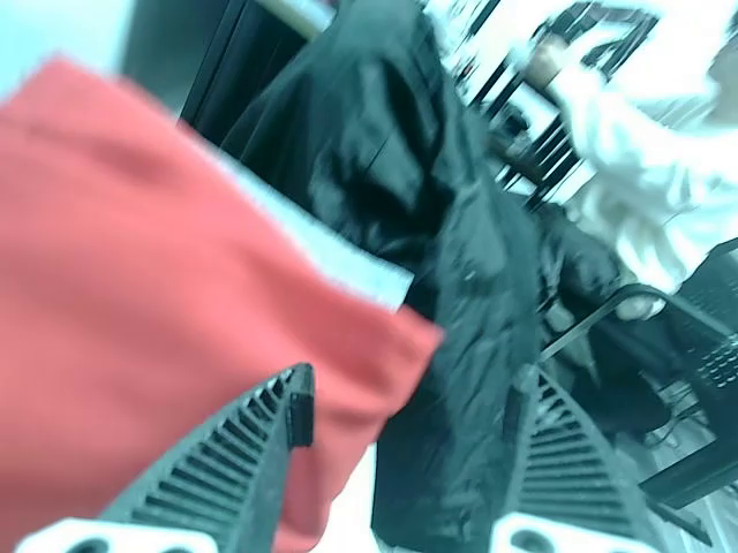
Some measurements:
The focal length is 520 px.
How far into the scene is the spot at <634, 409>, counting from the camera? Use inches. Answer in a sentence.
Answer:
The spot at <634, 409> is at a depth of 63.7 inches.
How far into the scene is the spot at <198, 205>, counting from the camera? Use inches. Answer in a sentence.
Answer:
The spot at <198, 205> is at a depth of 6.6 inches.
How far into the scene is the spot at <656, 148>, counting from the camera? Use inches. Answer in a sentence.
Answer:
The spot at <656, 148> is at a depth of 43.8 inches.
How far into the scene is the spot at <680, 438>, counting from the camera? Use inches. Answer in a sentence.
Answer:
The spot at <680, 438> is at a depth of 81.8 inches.
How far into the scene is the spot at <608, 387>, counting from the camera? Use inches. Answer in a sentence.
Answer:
The spot at <608, 387> is at a depth of 65.8 inches.
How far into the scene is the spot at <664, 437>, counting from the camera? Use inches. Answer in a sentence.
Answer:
The spot at <664, 437> is at a depth of 79.9 inches.
